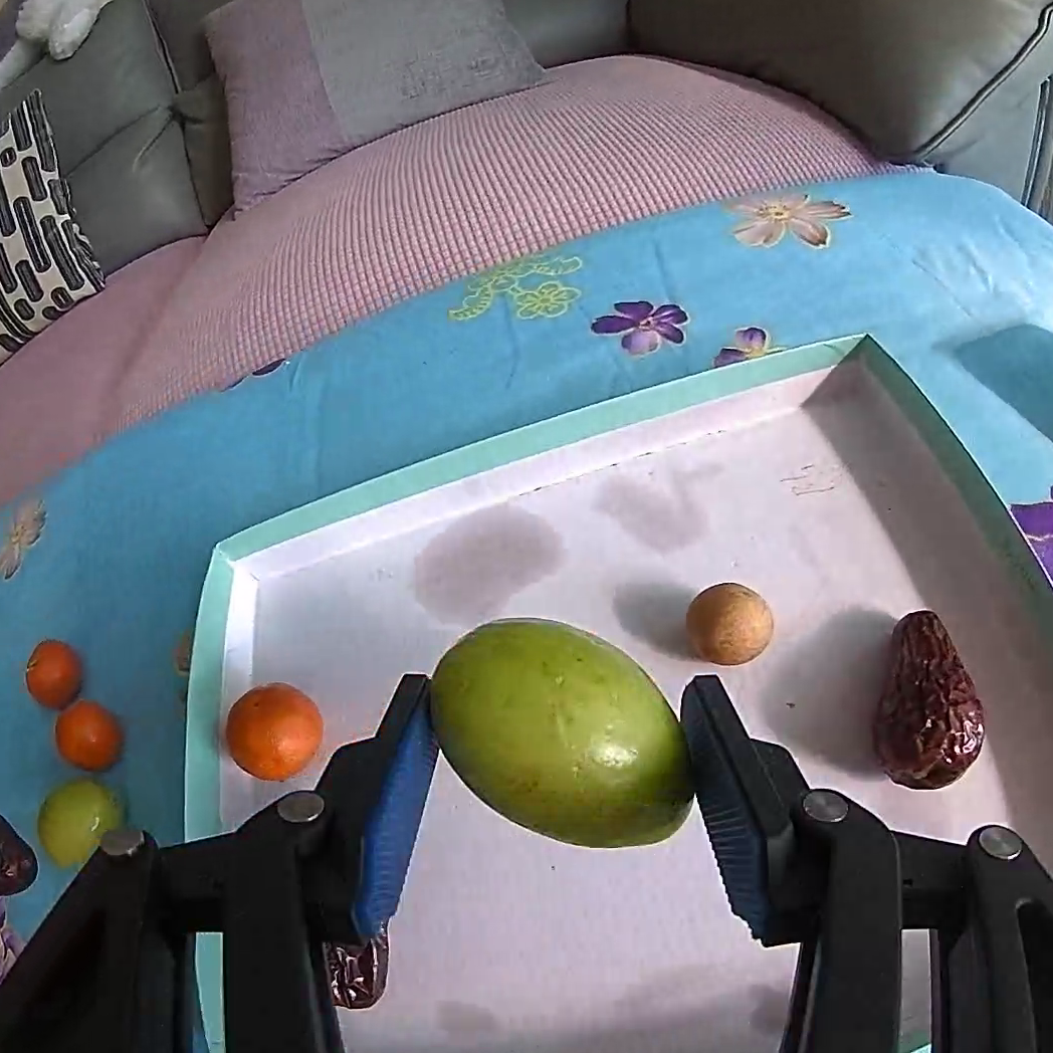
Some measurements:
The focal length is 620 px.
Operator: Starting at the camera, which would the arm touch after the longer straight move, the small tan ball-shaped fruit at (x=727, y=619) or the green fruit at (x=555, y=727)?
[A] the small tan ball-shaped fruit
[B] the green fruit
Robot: [A]
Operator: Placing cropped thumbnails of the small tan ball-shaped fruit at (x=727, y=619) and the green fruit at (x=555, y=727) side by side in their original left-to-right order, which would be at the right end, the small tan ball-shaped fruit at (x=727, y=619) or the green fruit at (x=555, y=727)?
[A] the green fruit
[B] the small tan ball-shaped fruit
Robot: [B]
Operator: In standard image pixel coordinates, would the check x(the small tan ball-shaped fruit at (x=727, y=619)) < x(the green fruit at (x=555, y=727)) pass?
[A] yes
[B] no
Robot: [B]
